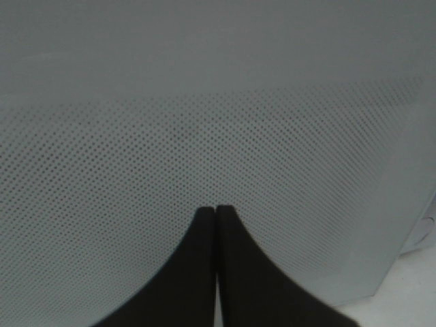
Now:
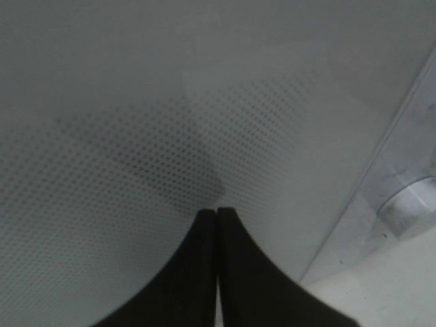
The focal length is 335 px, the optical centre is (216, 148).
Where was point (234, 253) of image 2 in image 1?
on the gripper
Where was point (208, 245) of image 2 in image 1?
on the gripper
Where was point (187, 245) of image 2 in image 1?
on the gripper
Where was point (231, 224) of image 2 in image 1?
on the gripper
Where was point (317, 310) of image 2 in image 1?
on the gripper
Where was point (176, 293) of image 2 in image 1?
on the gripper
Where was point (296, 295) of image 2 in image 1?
on the gripper
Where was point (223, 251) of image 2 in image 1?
on the gripper
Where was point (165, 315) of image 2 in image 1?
on the gripper
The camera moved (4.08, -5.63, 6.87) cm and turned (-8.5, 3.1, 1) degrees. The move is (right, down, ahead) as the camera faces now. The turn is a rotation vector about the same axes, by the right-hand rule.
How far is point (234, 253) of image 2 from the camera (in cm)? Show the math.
In image 1: it moves with the camera, so can't triangulate
Estimated depth ~ 8.6 cm
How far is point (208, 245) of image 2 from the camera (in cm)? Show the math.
In image 1: it moves with the camera, so can't triangulate
Estimated depth ~ 9.0 cm
